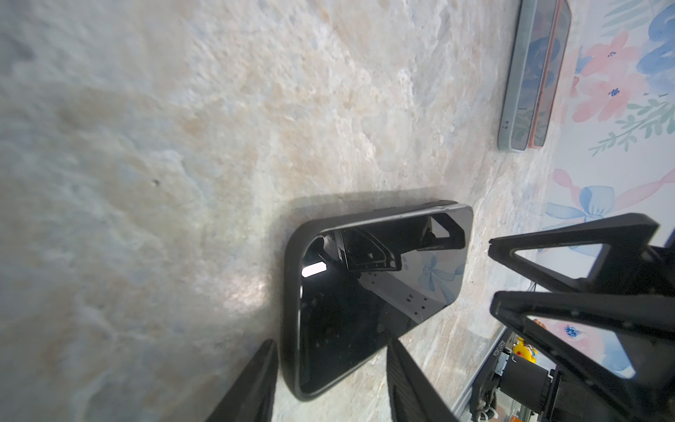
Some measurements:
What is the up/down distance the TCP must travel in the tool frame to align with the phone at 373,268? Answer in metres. 0.014 m up.
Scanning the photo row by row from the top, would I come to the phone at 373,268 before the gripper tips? Yes.
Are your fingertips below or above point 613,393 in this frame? Above.
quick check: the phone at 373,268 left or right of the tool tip Right.
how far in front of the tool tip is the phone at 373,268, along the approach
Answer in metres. 0.031 m.
